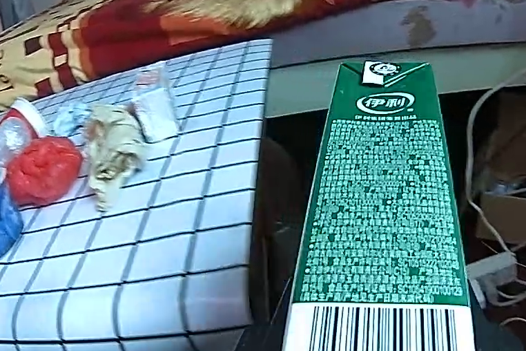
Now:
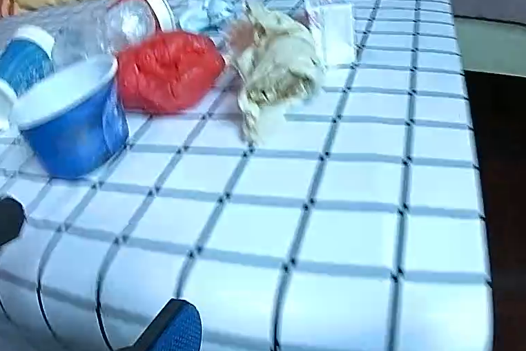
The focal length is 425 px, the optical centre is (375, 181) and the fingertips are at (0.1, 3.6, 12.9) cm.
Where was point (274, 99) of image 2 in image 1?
[115, 174]
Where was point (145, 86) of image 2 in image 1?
[29, 185]
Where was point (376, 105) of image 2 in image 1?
[189, 161]
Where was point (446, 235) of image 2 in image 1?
[222, 241]
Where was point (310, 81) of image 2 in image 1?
[135, 156]
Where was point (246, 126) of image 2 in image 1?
[98, 199]
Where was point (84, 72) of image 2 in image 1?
out of view
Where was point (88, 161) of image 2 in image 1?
out of view
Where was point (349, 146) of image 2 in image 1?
[166, 197]
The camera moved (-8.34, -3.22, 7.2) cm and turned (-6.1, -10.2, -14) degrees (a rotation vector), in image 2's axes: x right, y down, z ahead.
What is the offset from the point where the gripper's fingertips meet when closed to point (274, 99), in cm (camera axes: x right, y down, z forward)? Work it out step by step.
Match in image 1: (115, 174)
Lens distortion: too large to triangulate
Depth by eye ≈ 24.7 cm
Right of the camera ≈ -6.0 cm
Down from the camera ≈ -5.0 cm
From the fingertips = (right, down, depth) − fingertips = (-6.0, -5.0, 24.7) − (0.1, 3.6, 12.9) = (-6.1, -8.6, 11.8) cm
Between the fingers? no
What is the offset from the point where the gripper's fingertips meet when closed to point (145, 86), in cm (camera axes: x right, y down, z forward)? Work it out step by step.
Match in image 1: (29, 185)
Lens distortion: too large to triangulate
Depth by eye ≈ 25.5 cm
Right of the camera ≈ -15.8 cm
Down from the camera ≈ -6.6 cm
From the fingertips = (right, down, depth) − fingertips = (-15.8, -6.6, 25.5) − (0.1, 3.6, 12.9) = (-15.9, -10.2, 12.6) cm
Between the fingers? no
